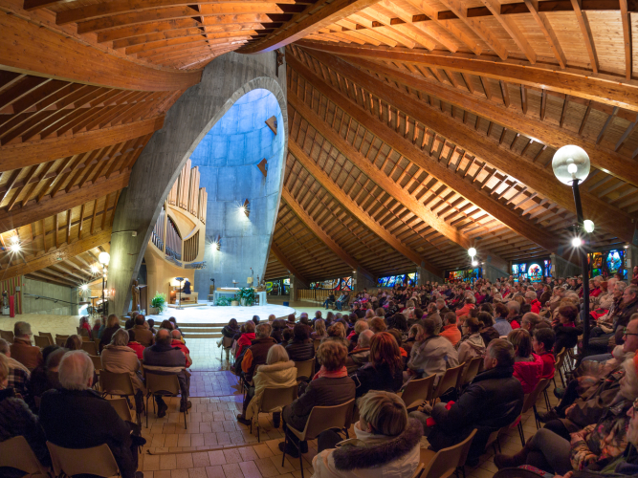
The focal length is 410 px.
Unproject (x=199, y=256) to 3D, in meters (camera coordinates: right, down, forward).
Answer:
(-4.97, 0.73, 16.84)

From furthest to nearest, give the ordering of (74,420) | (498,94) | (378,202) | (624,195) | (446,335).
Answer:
(378,202)
(624,195)
(498,94)
(446,335)
(74,420)

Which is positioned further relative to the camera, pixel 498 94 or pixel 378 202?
pixel 378 202

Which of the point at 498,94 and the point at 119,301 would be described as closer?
the point at 498,94

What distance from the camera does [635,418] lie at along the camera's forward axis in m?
1.54

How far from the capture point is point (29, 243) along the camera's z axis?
974cm

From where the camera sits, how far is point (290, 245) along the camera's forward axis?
2362cm

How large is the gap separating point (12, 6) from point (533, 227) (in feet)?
43.8

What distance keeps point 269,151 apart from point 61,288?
1020cm

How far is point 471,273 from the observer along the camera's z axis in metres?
18.2

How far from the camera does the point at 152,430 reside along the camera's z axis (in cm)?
388

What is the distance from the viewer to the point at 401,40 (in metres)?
6.95

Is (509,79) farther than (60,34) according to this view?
Yes

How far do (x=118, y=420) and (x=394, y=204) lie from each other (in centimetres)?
1468

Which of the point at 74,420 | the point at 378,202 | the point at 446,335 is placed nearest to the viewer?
the point at 74,420

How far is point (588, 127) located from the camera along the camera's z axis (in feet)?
25.1

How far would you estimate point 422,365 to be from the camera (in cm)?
402

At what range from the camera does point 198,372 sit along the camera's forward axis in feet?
21.2

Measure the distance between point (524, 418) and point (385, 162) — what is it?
1121 centimetres

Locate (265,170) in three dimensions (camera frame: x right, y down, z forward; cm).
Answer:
(-256, -324, 1936)

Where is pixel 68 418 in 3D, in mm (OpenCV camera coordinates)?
(-1364, 975, 2177)

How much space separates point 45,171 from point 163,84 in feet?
8.58

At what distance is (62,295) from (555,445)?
1681 cm
